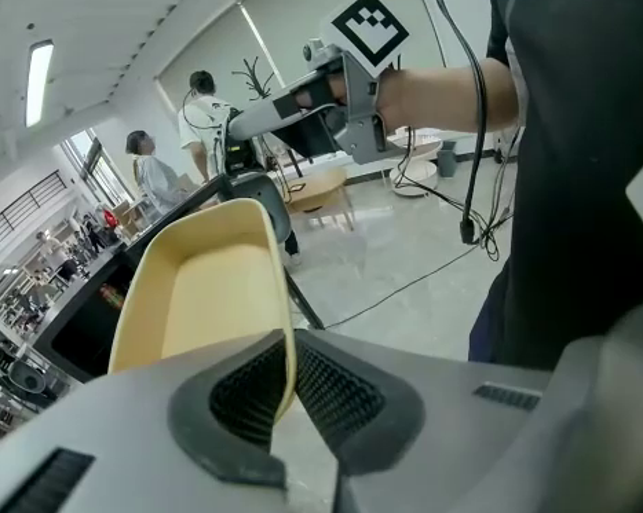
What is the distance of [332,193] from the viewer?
5.248 ft

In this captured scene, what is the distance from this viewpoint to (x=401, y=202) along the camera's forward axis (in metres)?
1.88

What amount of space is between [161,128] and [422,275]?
3762mm

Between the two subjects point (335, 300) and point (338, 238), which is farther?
point (338, 238)

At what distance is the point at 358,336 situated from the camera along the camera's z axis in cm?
116.7

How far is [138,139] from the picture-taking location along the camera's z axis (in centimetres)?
113.2

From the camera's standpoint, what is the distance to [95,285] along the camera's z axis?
33.8 centimetres

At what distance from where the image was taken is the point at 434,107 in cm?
18.1

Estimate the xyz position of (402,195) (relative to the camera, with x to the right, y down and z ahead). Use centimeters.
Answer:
(80.2, -57.1, 194.4)

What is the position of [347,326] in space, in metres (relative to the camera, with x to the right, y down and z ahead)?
(0.159, 0.415, 1.226)

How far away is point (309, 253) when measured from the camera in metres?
1.83

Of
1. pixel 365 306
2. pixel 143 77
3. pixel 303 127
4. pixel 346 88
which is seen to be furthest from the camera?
pixel 143 77

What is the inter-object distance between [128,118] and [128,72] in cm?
82.6

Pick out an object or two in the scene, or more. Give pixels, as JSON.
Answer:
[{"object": "shallow yellow container", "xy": [197, 292]}]

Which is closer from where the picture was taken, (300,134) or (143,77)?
(300,134)

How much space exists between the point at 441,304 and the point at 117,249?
4.653ft

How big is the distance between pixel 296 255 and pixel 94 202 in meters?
6.97

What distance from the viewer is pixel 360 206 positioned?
2.07 meters
